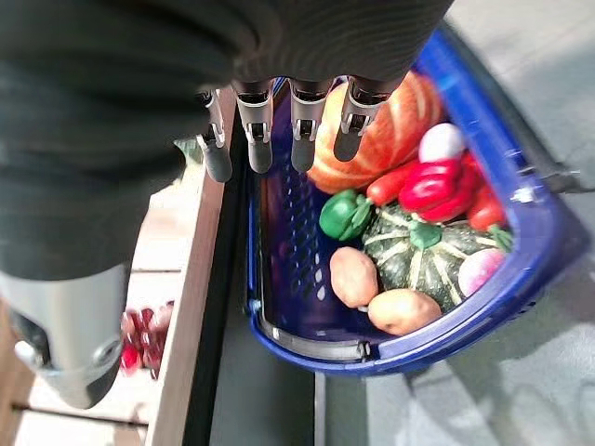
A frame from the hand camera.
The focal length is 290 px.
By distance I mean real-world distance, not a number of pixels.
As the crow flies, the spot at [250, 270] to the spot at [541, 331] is 43.8 cm.
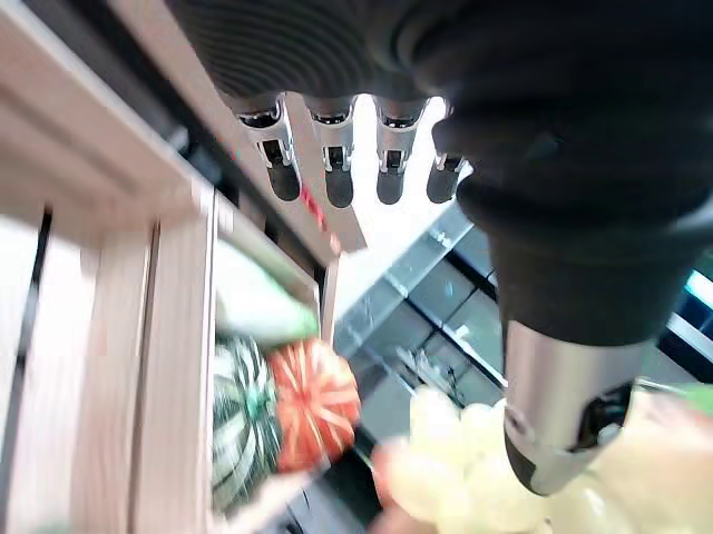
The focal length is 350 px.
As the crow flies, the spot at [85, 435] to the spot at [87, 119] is 29.4 cm.
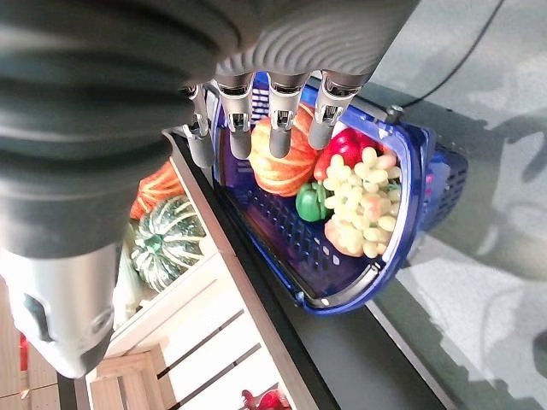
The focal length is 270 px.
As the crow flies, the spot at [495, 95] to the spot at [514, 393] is 59.3 cm.
